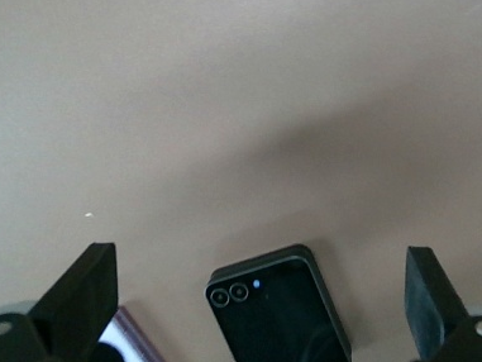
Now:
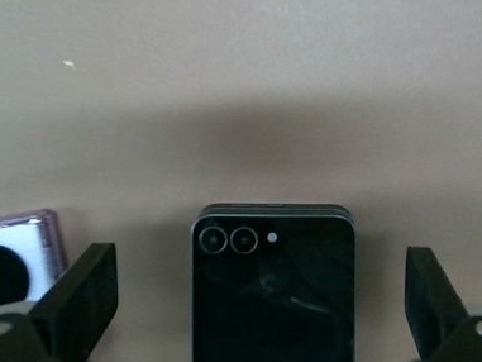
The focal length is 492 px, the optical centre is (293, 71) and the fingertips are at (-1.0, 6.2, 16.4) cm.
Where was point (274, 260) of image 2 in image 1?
[264, 297]
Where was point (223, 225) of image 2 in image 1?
[223, 286]
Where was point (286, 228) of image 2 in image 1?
[263, 275]
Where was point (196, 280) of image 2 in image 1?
[221, 324]
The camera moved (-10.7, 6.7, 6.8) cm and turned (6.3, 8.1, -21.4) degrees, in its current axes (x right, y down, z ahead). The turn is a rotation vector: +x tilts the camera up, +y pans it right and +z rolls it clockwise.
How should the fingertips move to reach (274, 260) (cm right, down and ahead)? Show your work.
Same point in image 1: (264, 297)
Lens distortion: small
With the camera's turn undone = (264, 297) rotated by (-6.3, -8.1, 21.4) degrees = (92, 331)
Shift in x = 92 - 274 = -182 px
Pixels from centre = 92 - 293 = -201 px
Depth = (focal length * move right - pixels from centre * move ahead) / shift = (492 * (-10.7) - (-201) * 6.8) / (-182) = (-5264.4 - (-1366.8)) / (-182) = -3897.6 / (-182) = 21.4 cm
Right of the camera = (x - centre x) * depth / focal length = (274 - 293) * 21.4 / 492 = -0.8 cm
Down from the camera = (y - centre y) * depth / focal length = (260 - 71) * 21.4 / 492 = 8.2 cm
From the fingertips = (right, down, depth) - fingertips = (-0.8, 8.2, 21.4) - (-1.0, 6.2, 16.4) = (0.2, 2.0, 5.0) cm
Would closing now pinch that exact spot? no
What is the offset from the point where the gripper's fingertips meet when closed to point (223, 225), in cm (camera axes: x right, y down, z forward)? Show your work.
Same point in image 1: (223, 286)
Lens distortion: small
With the camera's turn undone = (223, 286) rotated by (-6.3, -8.1, 21.4) degrees = (53, 305)
Shift in x = 53 - 223 = -170 px
Pixels from centre = 53 - 293 = -240 px
Depth = (focal length * move right - pixels from centre * move ahead) / shift = (492 * (-10.7) - (-240) * 6.8) / (-170) = (-5264.4 - (-1632)) / (-170) = -3632.4 / (-170) = 21.4 cm
Right of the camera = (x - centre x) * depth / focal length = (223 - 293) * 21.4 / 492 = -3.0 cm
Down from the camera = (y - centre y) * depth / focal length = (225 - 71) * 21.4 / 492 = 6.7 cm
From the fingertips = (right, down, depth) - fingertips = (-3.0, 6.7, 21.4) - (-1.0, 6.2, 16.4) = (-2.0, 0.5, 5.0) cm
Would closing now pinch that exact spot? no
